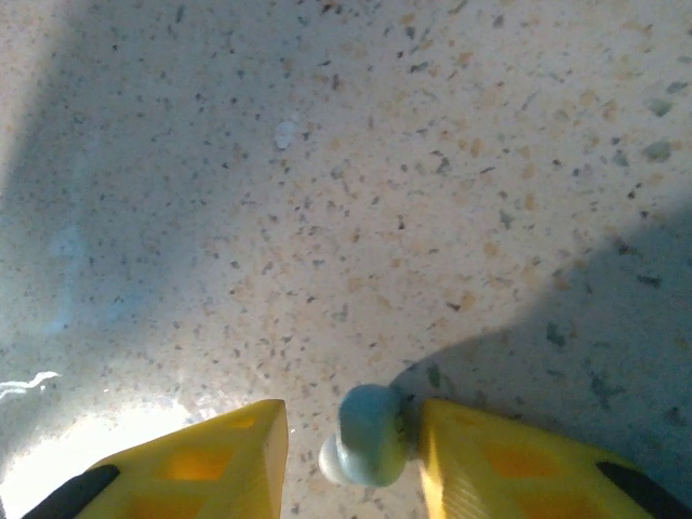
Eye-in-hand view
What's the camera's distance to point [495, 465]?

Looks like 2.8 inches.

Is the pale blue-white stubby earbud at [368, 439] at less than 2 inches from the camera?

no

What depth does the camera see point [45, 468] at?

Somewhere near 8.5 inches.

